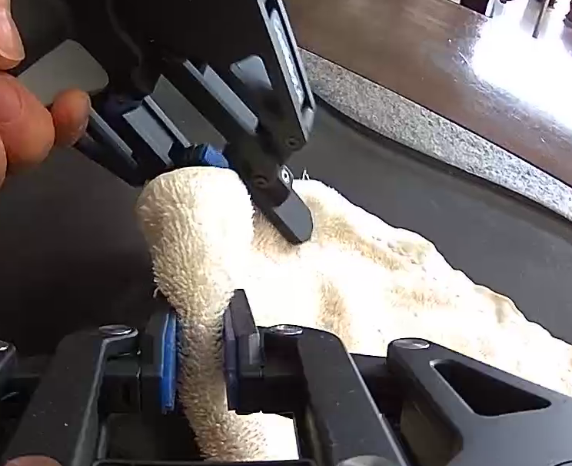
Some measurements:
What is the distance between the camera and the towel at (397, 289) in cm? 25.2
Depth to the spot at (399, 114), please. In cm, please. 37.3
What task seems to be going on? Gripping and handling a cloth
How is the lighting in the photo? Bright light makes a strong glare on the shiny brown surface at the upper right.
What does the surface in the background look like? It is a dark, flat surface with a speckled grey strip and a shiny brown area beyond it.
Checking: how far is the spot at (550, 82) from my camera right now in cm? 44.7
